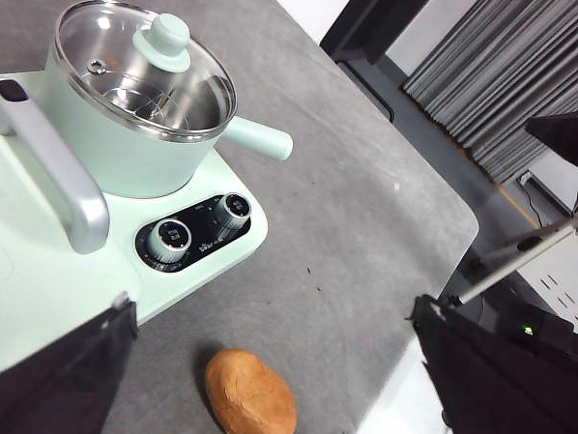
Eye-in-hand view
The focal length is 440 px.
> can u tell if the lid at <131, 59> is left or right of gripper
left
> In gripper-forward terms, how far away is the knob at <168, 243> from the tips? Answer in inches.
8.9
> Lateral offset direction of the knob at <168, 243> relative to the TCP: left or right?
left
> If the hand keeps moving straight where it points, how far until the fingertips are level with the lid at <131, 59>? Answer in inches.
10.7
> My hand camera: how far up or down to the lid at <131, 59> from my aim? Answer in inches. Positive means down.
-2.2
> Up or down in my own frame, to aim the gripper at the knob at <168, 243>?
down
